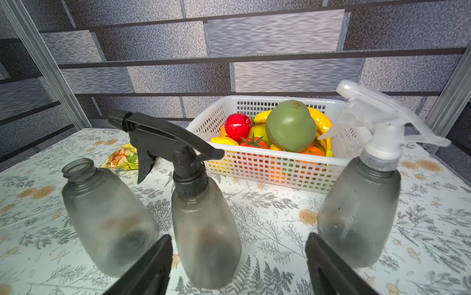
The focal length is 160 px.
the bare bottle sideways distance from gripper: 15.2 centimetres to the left.
approach-axis distance from the fingertips to the bare bottle: 7.4 centimetres.
jaw tip to the black nozzle distance: 8.9 centimetres.
